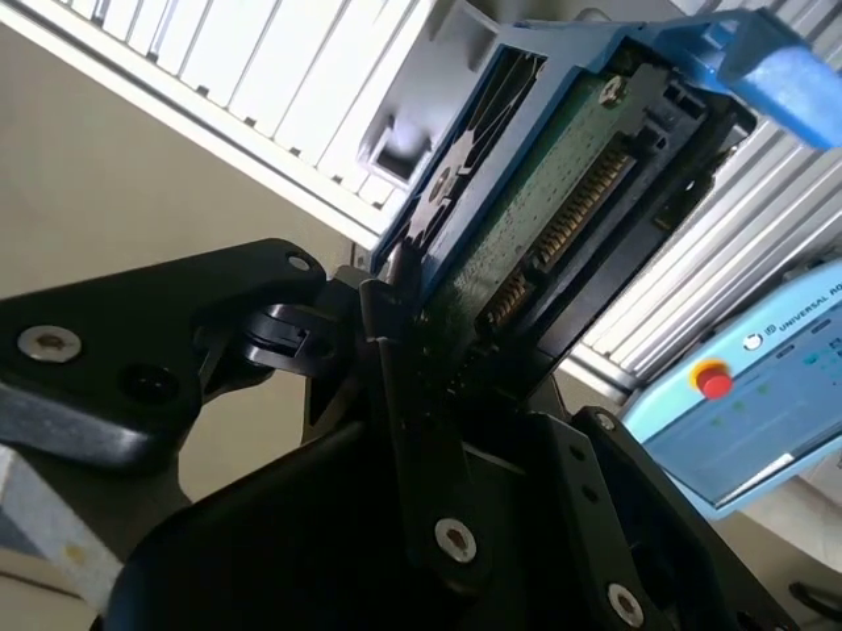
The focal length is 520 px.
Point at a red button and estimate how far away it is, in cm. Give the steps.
Pixel: (715, 381)
Endpoints: (701, 391), (728, 374)
Span in the image = √((728 − 701)² + (391 − 374)²) = 32 px
Physical span ≈ 2.8 cm
Distance from the camera = focal length × physical span / span in the image = 520 × 2.8 / 32 = 45.5 cm
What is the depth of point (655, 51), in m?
0.093
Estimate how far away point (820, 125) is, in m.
0.075
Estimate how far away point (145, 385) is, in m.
0.069
